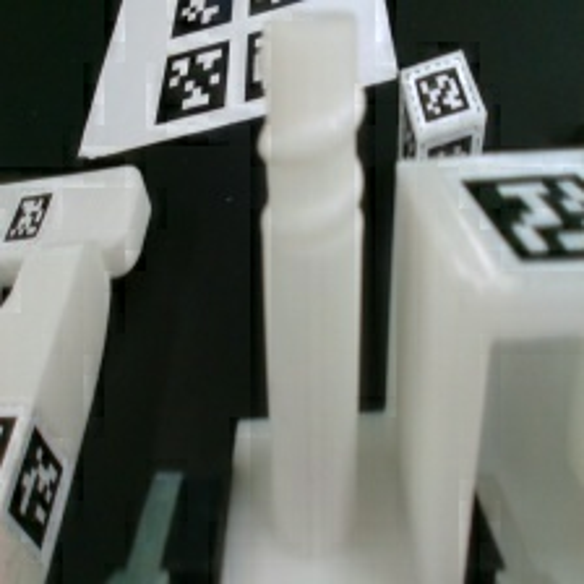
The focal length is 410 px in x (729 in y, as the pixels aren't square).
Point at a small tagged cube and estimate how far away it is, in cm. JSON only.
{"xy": [441, 113], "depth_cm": 18.1}
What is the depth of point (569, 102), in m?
0.217
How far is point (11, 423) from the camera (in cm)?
15.6
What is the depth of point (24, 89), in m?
0.319
